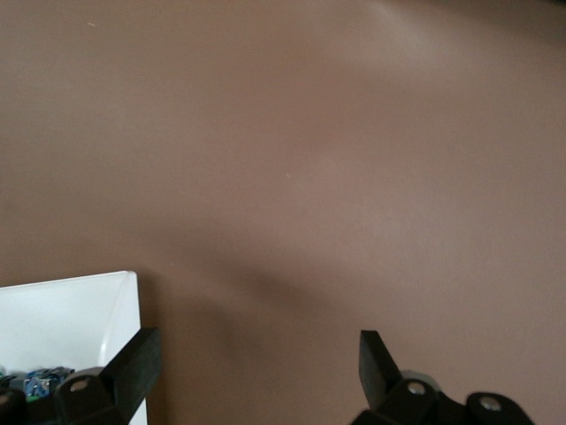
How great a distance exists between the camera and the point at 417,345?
1.131 feet

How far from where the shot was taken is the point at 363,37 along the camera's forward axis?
38.2 centimetres

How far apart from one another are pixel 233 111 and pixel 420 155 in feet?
0.705

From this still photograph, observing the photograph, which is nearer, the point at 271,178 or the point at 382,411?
the point at 382,411

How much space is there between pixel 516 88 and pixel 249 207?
0.307m

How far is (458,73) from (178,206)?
13.45 inches

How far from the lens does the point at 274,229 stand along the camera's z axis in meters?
0.378

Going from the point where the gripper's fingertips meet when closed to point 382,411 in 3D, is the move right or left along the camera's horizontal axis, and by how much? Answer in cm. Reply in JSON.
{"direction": "right", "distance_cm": 3.8}

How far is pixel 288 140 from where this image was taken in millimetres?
385

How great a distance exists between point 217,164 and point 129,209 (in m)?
0.121

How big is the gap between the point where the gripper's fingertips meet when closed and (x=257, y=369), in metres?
0.231

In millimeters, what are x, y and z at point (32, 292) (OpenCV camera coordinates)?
(-258, 80, 345)

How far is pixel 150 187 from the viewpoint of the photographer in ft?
1.329

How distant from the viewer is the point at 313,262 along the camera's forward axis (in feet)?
1.208

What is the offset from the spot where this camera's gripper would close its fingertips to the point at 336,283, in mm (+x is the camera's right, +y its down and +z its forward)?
(65, 14, 199)

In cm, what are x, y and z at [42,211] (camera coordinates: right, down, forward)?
(-30.5, -0.3, 42.5)

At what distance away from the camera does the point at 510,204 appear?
34.3 cm

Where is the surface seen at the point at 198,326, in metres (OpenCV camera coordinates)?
(-0.097, 0.126, 0.381)

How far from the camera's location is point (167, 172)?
40.4 centimetres

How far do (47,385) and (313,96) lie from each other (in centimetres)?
39.5

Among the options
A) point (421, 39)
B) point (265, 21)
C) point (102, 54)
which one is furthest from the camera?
point (102, 54)

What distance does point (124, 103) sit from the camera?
0.420m

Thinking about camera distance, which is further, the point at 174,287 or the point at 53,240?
the point at 53,240

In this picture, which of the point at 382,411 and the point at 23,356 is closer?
the point at 382,411

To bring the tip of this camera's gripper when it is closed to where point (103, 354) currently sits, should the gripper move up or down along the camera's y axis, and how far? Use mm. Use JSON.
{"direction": "down", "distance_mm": 76}

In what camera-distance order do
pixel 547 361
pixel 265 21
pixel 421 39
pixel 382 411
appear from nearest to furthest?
pixel 382 411 → pixel 547 361 → pixel 421 39 → pixel 265 21

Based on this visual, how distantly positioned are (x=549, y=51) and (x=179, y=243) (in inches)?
17.50
